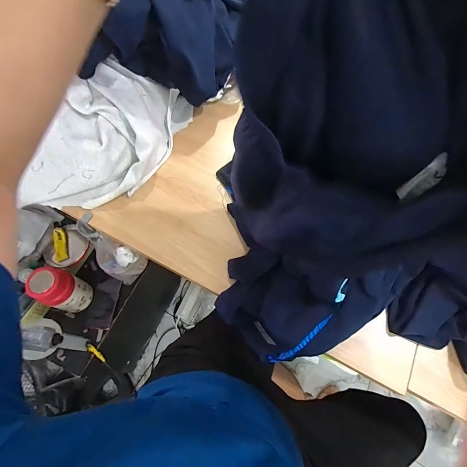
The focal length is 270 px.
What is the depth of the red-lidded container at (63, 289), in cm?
76.7
